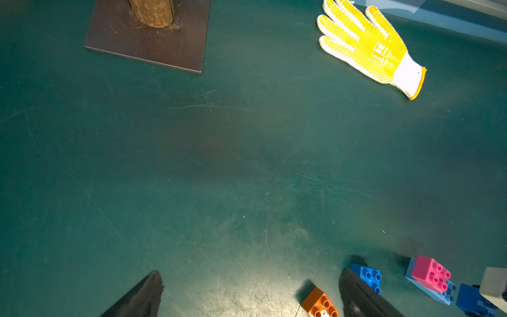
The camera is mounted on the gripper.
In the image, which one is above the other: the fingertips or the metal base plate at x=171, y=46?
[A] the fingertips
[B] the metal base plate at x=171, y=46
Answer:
B
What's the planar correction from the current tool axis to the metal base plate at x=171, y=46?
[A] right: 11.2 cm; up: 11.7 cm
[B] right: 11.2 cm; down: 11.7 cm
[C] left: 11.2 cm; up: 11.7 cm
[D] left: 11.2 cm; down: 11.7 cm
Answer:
C
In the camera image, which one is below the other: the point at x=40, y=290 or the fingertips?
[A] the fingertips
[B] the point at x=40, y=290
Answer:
B
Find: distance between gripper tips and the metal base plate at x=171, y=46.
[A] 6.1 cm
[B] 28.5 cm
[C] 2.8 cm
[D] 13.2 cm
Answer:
B
